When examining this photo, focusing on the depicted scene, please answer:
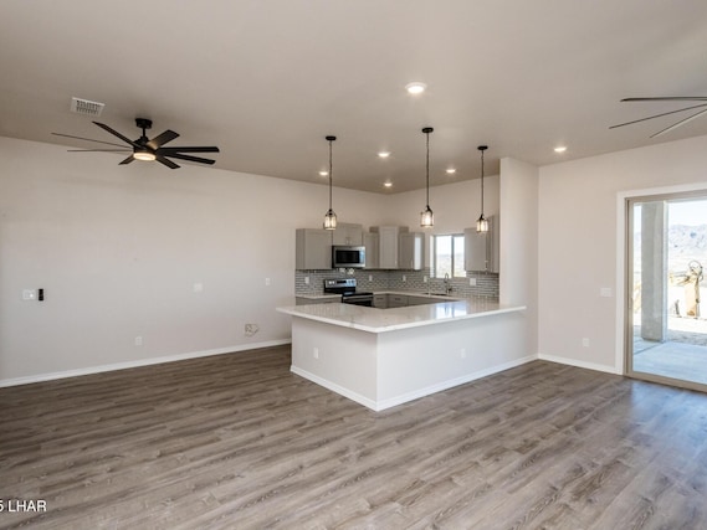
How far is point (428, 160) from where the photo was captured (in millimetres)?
5526

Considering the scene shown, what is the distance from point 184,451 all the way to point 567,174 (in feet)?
18.9

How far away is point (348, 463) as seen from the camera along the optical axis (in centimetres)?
290

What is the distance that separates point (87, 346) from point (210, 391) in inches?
77.7

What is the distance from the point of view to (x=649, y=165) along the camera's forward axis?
4.84m

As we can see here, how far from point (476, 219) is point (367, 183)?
206cm

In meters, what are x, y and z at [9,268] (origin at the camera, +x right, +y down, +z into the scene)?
(-4.03, 0.04, 4.62)

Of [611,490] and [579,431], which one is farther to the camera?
[579,431]

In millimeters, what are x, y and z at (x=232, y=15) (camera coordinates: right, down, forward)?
(-706, -1464, 2306)

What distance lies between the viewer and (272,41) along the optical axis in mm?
2577

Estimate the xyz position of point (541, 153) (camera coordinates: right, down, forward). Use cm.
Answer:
(248, -148, 517)

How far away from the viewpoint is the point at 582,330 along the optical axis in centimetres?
547

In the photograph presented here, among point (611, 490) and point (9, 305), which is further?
point (9, 305)

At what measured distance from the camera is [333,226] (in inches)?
182

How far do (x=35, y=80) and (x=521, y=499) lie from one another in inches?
185

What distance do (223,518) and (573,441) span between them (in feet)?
9.01

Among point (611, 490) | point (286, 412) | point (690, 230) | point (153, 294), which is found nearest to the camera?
point (611, 490)

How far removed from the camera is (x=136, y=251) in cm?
547

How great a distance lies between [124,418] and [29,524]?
150cm

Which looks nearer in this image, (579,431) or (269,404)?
(579,431)

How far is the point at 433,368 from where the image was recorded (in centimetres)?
443

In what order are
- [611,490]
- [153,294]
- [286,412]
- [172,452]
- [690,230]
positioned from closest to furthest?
1. [611,490]
2. [172,452]
3. [286,412]
4. [690,230]
5. [153,294]

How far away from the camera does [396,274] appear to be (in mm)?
8347
